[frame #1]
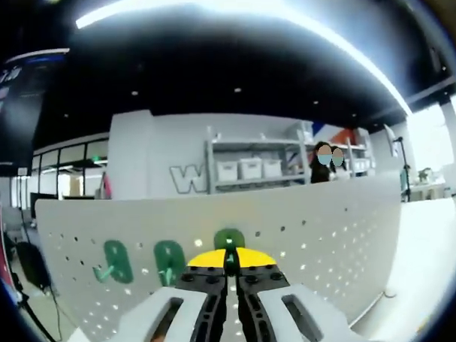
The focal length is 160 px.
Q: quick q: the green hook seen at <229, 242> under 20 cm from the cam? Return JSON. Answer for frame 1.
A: {"result": true}
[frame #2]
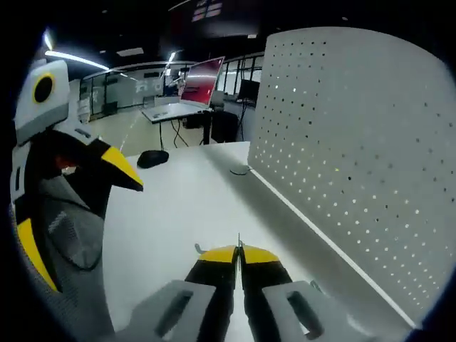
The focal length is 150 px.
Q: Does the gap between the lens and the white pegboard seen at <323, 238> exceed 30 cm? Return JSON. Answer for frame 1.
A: {"result": false}
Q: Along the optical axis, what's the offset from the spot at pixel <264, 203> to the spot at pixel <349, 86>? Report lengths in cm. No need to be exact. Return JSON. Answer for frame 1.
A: {"result_cm": 191}
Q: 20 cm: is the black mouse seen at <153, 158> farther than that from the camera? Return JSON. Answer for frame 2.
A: {"result": true}
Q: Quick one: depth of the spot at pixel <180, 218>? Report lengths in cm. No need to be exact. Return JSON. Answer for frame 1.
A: {"result_cm": 12}
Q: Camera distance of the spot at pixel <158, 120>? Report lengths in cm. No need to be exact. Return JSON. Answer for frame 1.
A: {"result_cm": 256}
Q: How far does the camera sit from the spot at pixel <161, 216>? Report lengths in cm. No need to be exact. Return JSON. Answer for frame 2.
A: {"result_cm": 25}
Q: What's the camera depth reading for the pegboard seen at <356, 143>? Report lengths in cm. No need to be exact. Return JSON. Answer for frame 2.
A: {"result_cm": 16}
